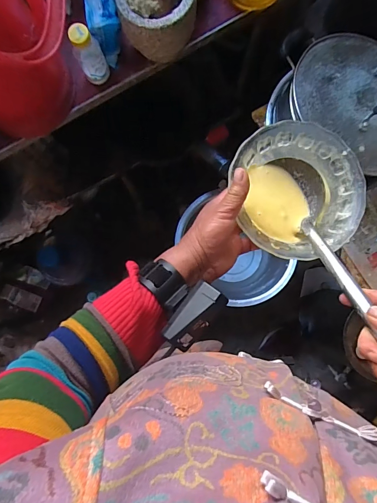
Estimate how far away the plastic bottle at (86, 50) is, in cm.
51.6
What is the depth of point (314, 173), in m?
0.380
